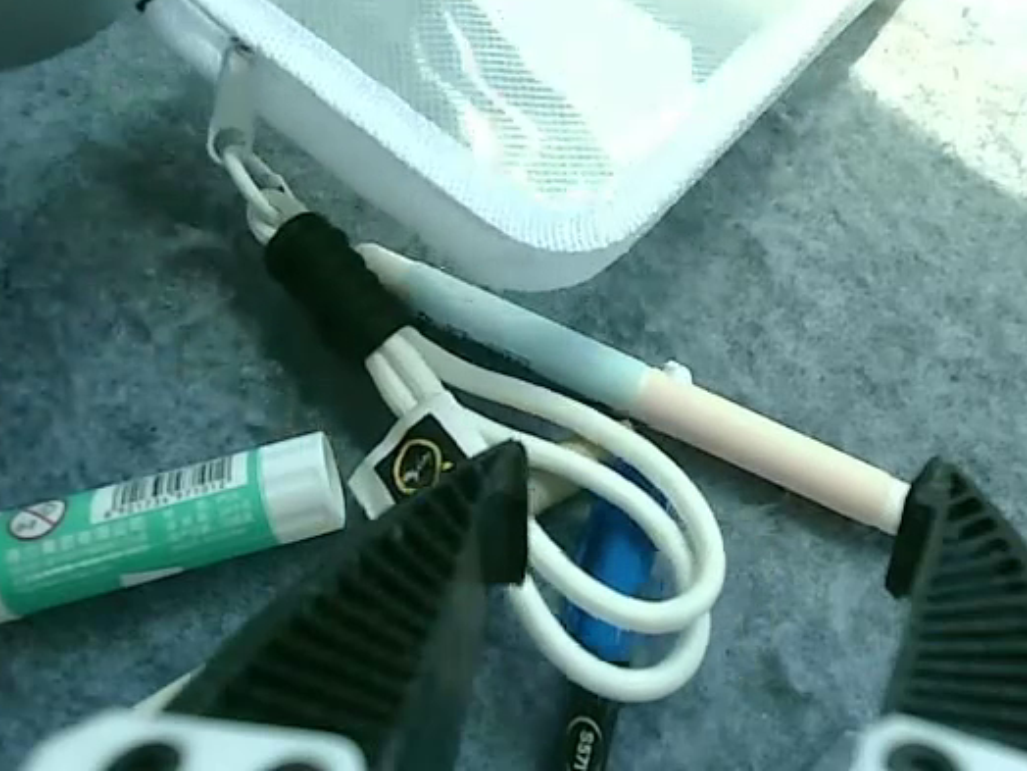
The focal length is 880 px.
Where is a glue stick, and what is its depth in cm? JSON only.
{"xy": [49, 554], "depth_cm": 15.6}
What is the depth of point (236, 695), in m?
0.079
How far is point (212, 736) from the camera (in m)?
0.071
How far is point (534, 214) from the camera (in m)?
0.161
